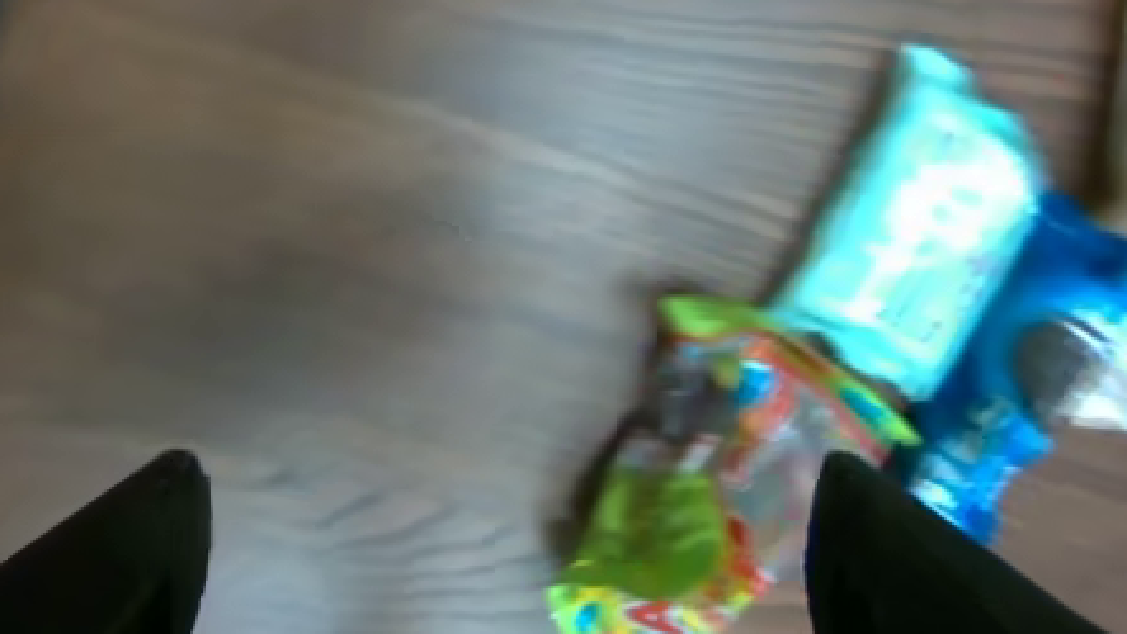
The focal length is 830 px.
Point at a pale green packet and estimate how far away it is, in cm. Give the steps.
Location: (927, 221)
Endpoints: (844, 183), (1009, 268)
Size in pixels = sqrt((1009 - 844)**2 + (268 - 183)**2) = 186 px
True size ~ 7.1 cm
Distance from the camera = focal length * true size / size in pixels = 830 * 7.1 / 186 = 31.7 cm
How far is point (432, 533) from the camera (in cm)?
35.1
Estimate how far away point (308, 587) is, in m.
0.349
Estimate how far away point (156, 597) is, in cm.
8.3
